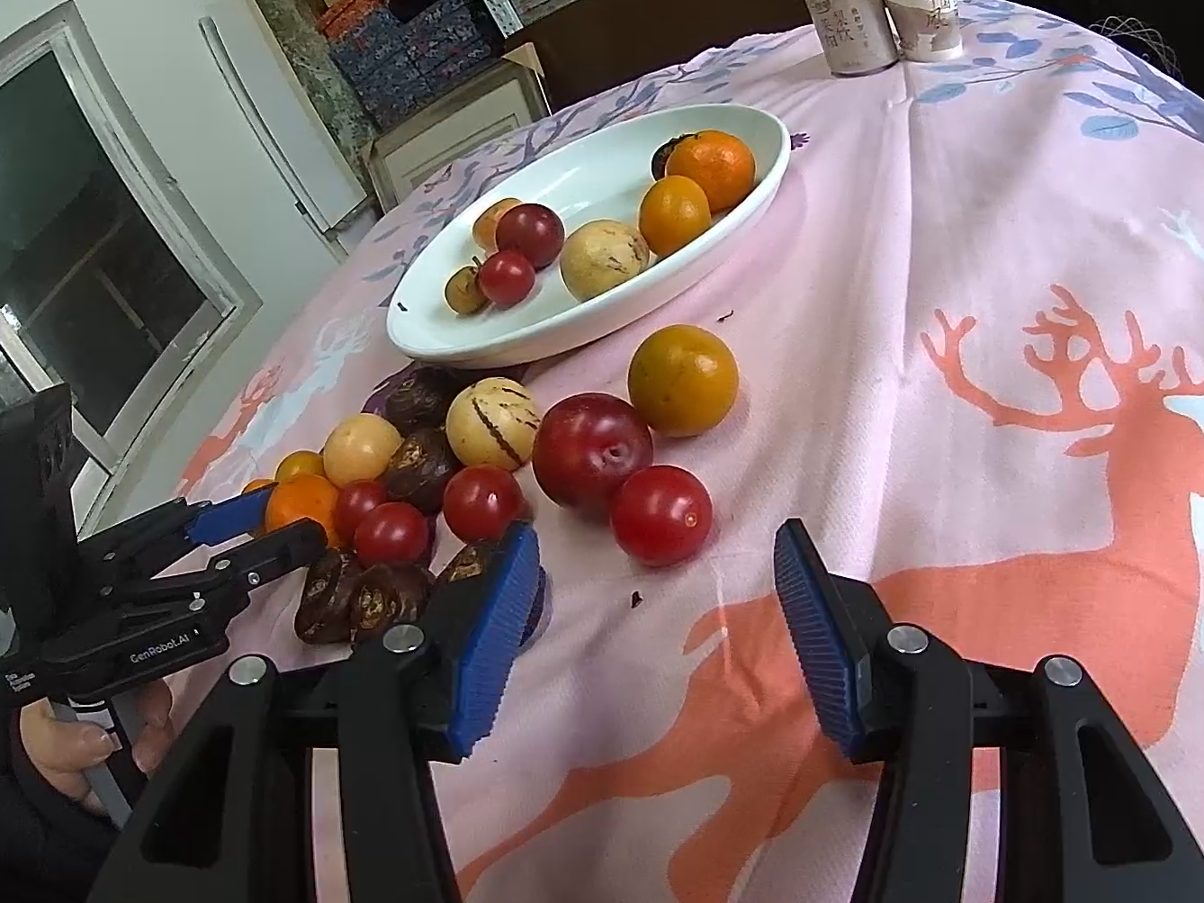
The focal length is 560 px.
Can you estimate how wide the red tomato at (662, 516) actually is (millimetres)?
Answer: approximately 28 millimetres
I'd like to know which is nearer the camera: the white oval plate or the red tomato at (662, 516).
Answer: the red tomato
